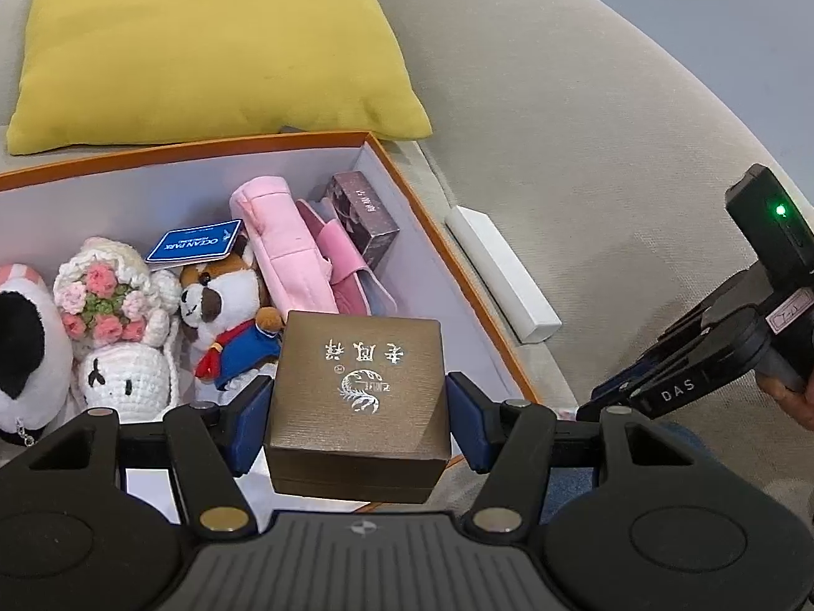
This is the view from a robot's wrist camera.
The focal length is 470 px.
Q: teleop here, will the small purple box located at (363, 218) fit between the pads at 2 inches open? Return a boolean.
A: true
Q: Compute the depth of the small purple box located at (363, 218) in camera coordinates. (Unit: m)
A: 0.297 meters, roughly.
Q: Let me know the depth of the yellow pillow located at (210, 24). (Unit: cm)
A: Depth: 37.0 centimeters.
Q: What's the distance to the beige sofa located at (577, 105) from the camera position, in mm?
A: That's 416 millimeters.
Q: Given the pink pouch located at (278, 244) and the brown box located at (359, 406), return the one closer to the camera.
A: The brown box is nearer the lens.
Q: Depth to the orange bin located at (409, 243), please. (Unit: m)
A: I'd estimate 0.297 meters.
